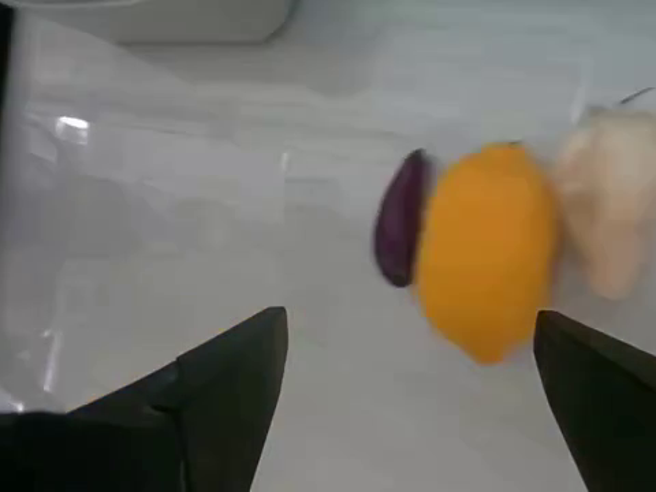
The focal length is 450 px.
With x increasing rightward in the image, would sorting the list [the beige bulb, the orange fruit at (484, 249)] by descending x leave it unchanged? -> Yes.
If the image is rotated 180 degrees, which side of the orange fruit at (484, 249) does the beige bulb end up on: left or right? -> Left.
